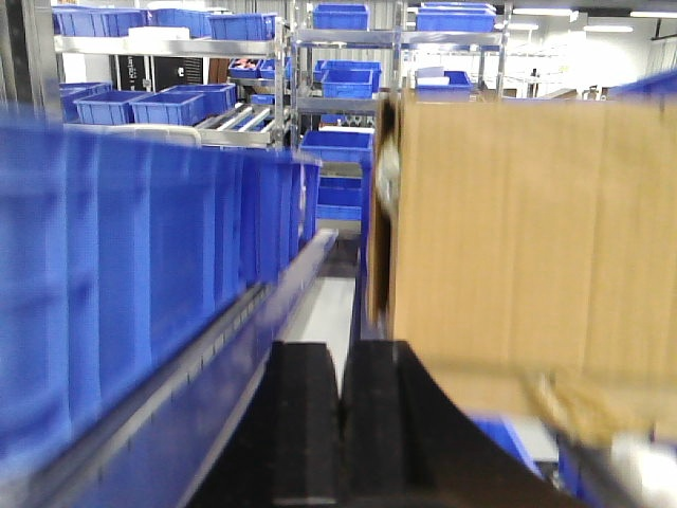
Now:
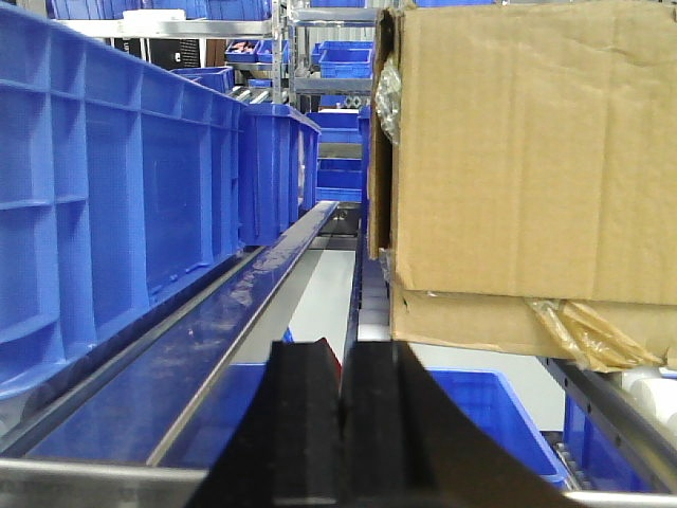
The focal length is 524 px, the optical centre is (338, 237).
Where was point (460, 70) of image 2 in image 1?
[457, 155]
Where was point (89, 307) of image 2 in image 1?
[95, 379]
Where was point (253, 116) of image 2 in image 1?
[256, 162]
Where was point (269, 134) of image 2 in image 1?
[271, 177]
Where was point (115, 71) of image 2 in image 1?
[126, 152]
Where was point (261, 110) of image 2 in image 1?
[265, 156]
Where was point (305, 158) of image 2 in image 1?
[305, 192]
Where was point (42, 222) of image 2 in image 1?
[54, 304]
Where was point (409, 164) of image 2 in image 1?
[408, 242]
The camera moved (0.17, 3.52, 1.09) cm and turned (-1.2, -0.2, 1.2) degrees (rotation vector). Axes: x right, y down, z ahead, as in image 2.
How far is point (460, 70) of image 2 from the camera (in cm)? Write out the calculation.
Same point in image 1: (457, 155)
Lens distortion: small
With the camera's turn undone = (457, 155) rotated by (1.2, 0.2, -1.2) degrees = (457, 141)
Disparity in y = 141 − 70 = 71 px
Pixels from centre = 141 − 237 = -96 px
Depth = (focal length × move down − pixels from centre × move ahead) / disparity = (524 × 3.52 − (-96) × 1.09) / 71 = (1844.48 − (-104.64)) / 71 = 1949.12 / 71 = 27.5 cm
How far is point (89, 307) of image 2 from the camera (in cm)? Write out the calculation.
Same point in image 1: (95, 379)
Lens distortion: small
With the camera's turn undone = (95, 379) rotated by (1.2, 0.2, -1.2) degrees = (101, 372)
Disparity in y = 372 − 307 = 65 px
Pixels from centre = 372 − 237 = 135 px
Depth = (focal length × move down − pixels from centre × move ahead) / disparity = (524 × 3.52 − 135 × 1.09) / 65 = (1844.48 − 147.15) / 65 = 1697.33 / 65 = 26.1 cm
